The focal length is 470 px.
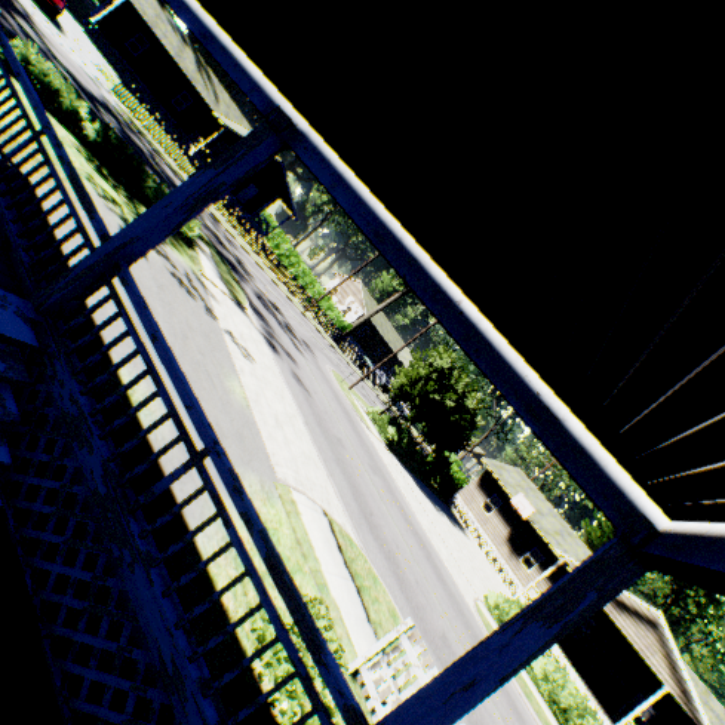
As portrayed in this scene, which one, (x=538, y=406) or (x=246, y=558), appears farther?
(x=246, y=558)

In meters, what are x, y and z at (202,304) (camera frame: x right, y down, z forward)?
(-4.89, -1.80, 15.05)

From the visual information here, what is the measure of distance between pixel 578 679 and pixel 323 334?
30.5 meters

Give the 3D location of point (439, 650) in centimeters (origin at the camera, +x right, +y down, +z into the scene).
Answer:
(203, 745, 1230)

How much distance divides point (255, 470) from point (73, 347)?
221 inches

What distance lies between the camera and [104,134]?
16.0 meters

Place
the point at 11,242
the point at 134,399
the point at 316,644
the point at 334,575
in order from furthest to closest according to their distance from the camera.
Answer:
the point at 334,575 → the point at 134,399 → the point at 11,242 → the point at 316,644

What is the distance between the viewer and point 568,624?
2908mm

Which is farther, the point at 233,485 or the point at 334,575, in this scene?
the point at 334,575

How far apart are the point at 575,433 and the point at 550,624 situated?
1261mm

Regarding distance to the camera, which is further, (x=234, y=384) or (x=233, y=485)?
(x=234, y=384)

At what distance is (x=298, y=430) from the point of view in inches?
574

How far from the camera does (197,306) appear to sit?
14.5 m

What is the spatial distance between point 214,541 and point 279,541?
6.39 feet

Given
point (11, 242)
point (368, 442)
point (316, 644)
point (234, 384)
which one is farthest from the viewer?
point (368, 442)

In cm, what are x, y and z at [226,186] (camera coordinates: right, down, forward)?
(-143, -187, 512)

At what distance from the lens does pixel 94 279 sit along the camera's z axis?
5.16 m

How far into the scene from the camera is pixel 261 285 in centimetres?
2960

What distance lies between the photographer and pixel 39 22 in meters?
23.7

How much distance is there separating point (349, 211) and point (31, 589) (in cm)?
429

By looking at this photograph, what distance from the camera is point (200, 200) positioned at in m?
5.10

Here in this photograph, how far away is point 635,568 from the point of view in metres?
2.88

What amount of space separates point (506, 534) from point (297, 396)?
25265 mm
